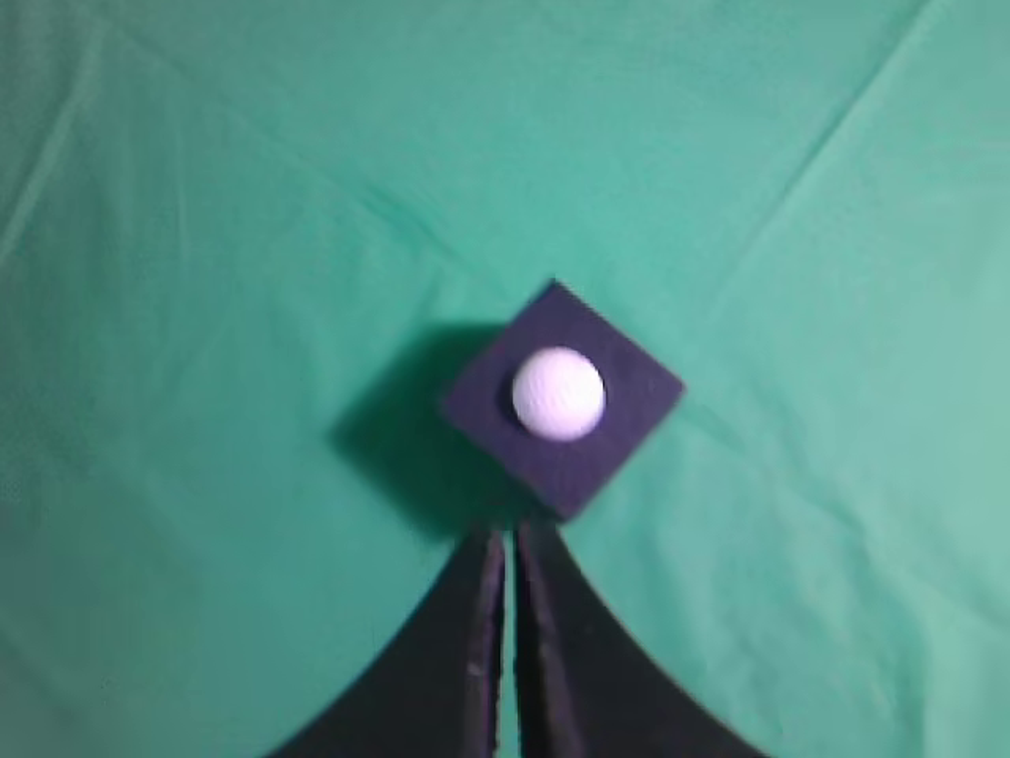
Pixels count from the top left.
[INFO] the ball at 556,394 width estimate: 4 cm.
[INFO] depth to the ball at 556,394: 36 cm.
